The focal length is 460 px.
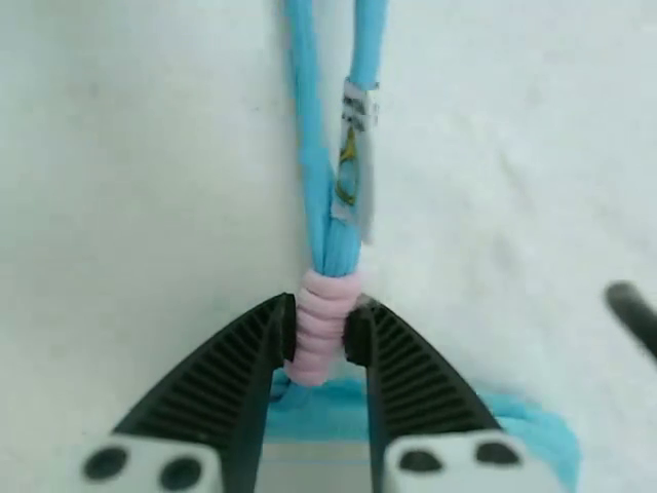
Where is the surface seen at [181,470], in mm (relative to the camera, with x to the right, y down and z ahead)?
(-24, 35, 72)

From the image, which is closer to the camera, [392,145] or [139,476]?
[139,476]

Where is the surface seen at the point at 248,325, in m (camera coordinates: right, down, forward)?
(-0.023, 0.020, 0.118)

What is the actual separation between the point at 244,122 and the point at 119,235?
0.190ft

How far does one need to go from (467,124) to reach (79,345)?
15.1 cm

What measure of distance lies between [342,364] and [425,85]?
84 millimetres

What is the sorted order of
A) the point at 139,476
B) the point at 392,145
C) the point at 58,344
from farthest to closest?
1. the point at 58,344
2. the point at 392,145
3. the point at 139,476

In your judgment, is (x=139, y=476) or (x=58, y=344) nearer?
(x=139, y=476)

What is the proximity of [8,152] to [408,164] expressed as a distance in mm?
129

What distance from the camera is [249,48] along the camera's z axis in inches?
5.00

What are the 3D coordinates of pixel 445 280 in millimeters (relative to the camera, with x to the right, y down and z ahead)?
(31, 10, 135)

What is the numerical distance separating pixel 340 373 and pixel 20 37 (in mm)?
141

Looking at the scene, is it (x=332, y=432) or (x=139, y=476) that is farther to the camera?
(x=332, y=432)

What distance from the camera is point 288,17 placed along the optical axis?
0.13m

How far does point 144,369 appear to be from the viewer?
0.539ft

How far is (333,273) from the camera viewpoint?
131 mm

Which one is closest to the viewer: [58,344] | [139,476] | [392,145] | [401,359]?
[139,476]

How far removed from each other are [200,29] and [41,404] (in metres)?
0.15

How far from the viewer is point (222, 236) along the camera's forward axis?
0.14 metres

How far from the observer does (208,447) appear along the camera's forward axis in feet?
0.26

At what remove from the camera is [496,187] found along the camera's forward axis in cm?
12.5

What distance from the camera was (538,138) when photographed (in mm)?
120

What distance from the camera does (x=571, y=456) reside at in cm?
14.2
